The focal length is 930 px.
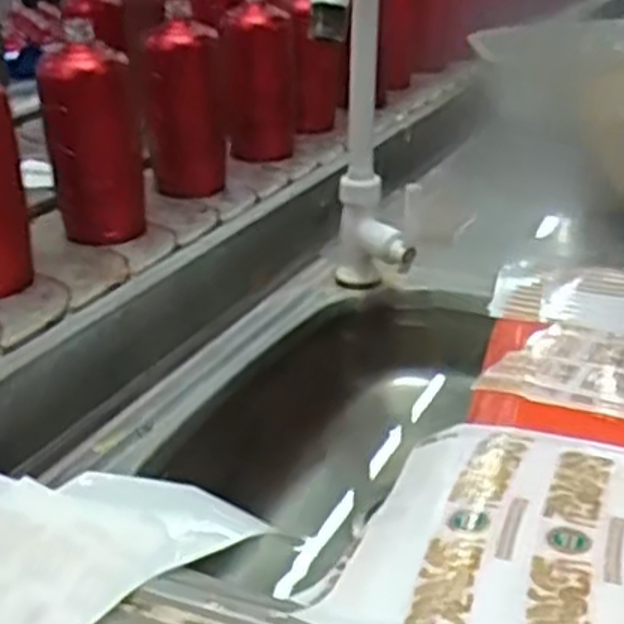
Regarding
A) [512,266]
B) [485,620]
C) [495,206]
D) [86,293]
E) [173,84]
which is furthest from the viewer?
[495,206]

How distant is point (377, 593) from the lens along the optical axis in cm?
43.5

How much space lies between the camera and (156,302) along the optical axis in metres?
0.745

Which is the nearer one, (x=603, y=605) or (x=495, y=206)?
(x=603, y=605)

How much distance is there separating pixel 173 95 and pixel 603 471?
0.599m

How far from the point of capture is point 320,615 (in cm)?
42.8

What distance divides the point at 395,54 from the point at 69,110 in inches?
31.88

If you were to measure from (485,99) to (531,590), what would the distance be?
3.370 ft

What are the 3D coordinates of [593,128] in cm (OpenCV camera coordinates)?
(40.5, -26.4, 134.8)

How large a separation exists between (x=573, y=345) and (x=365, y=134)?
242 millimetres

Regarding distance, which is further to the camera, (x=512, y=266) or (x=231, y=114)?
(x=231, y=114)

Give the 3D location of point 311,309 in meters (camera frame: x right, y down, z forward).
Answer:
(-0.001, -0.002, 0.784)

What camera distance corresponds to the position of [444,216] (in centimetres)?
115.4

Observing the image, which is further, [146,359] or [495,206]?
[495,206]

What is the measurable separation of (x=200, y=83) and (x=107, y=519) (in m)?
0.549

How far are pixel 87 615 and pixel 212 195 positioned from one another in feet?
1.896

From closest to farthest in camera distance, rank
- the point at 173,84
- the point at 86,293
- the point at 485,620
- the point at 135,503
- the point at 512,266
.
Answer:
the point at 485,620, the point at 135,503, the point at 86,293, the point at 512,266, the point at 173,84

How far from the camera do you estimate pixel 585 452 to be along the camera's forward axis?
0.531 metres

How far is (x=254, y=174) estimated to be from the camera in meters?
1.053

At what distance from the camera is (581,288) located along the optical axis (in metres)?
0.777

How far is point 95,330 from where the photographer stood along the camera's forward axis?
672 millimetres

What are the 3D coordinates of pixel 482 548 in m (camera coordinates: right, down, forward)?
(0.084, 0.117, 0.454)

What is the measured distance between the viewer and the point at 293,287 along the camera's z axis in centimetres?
81.8
